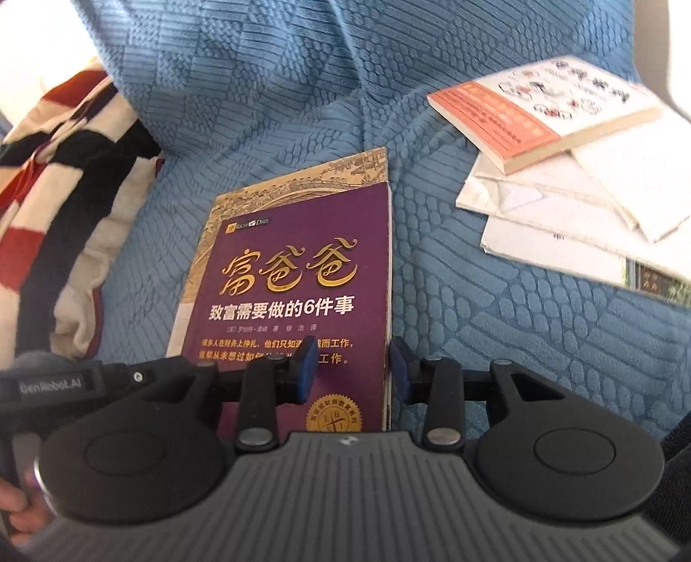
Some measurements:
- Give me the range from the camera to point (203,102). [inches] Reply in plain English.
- Point (203,102) sits about 14.7 inches away.
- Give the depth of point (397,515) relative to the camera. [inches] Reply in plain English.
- Its depth is about 1.5 inches.
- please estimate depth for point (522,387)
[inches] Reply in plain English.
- Close to 3.0 inches.
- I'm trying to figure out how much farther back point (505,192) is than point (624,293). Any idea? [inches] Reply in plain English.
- Just about 2.5 inches.
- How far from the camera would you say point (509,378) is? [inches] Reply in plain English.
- The depth is 3.1 inches.
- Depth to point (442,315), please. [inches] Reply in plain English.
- Estimated at 7.1 inches.
